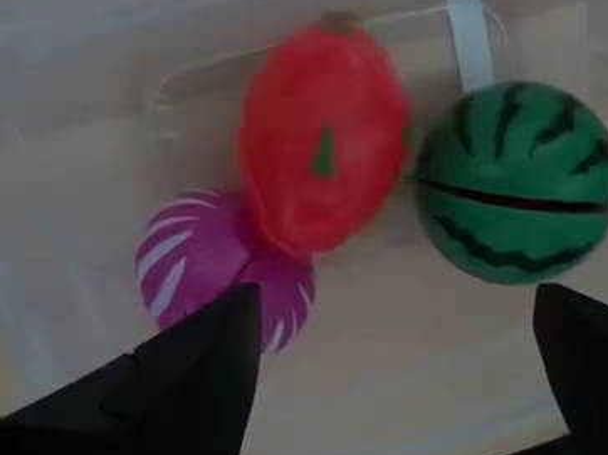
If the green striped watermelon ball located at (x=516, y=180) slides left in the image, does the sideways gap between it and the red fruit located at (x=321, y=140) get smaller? Yes
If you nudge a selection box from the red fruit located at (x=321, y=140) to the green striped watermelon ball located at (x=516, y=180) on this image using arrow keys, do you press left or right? Right
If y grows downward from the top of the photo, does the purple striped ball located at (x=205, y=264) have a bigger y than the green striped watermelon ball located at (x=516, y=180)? Yes
